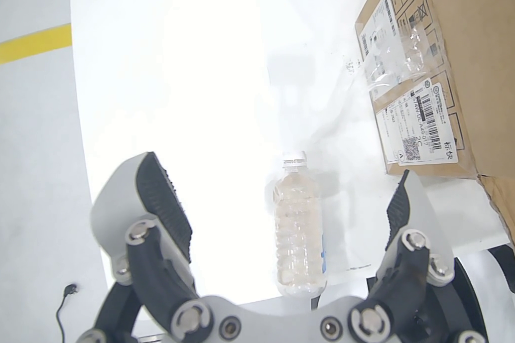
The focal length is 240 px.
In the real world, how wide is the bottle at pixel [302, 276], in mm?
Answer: 61 mm or so.
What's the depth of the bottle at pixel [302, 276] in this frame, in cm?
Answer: The bottle at pixel [302, 276] sits about 28.9 cm away.
